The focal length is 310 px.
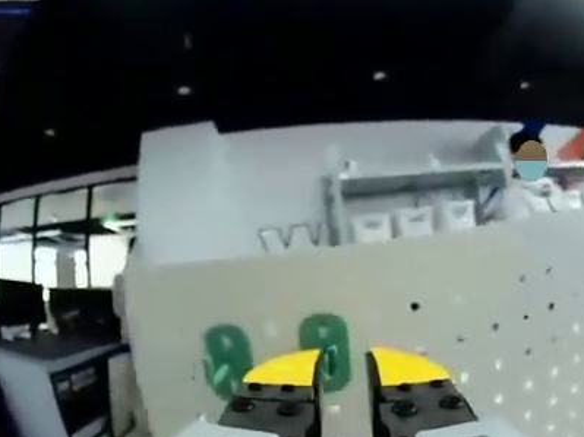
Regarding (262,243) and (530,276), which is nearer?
(530,276)

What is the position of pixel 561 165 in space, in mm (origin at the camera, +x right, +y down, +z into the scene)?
(2789, -534, 2319)

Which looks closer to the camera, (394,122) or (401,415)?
(401,415)

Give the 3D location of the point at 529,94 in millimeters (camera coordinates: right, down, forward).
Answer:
(2462, -1322, 2387)

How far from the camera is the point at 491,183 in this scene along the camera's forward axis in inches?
102.23

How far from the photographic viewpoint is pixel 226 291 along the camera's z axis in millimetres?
162

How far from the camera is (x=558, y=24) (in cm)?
150.0

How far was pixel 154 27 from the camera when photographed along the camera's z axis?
1684 mm

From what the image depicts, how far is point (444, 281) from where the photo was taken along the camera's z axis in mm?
158

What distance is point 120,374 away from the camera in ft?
5.77

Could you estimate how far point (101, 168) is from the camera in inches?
122.00

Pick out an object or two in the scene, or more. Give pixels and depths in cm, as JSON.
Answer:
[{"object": "white perforated mounting plate", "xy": [555, 316], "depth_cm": 14.8}]

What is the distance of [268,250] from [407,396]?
2558mm

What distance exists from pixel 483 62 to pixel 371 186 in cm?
153.4

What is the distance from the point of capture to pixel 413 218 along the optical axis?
2022 millimetres

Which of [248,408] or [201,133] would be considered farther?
[201,133]

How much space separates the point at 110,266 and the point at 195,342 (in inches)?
139.53

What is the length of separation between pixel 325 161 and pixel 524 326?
106.59 inches
